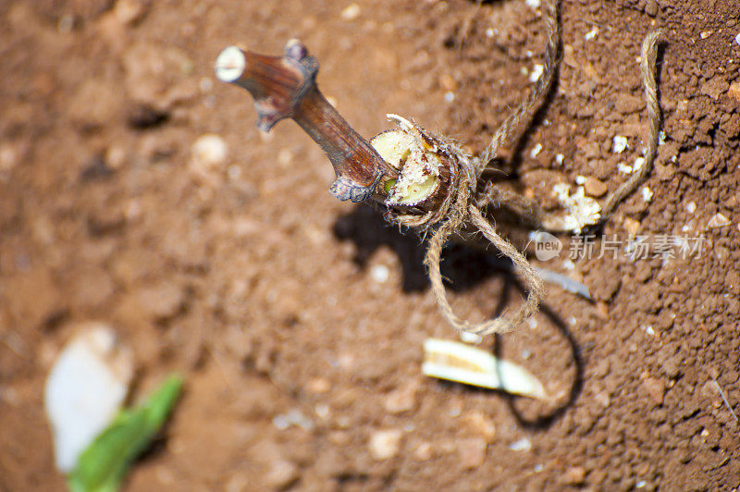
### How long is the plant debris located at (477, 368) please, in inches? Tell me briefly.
End to end, the plant debris located at (477, 368) spans about 1.4 inches.

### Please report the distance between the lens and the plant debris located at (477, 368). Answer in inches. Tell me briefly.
The plant debris located at (477, 368) lies at roughly 6.9 inches from the camera.

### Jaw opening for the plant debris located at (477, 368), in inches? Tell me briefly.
The physical width of the plant debris located at (477, 368) comes out to 0.4 inches.

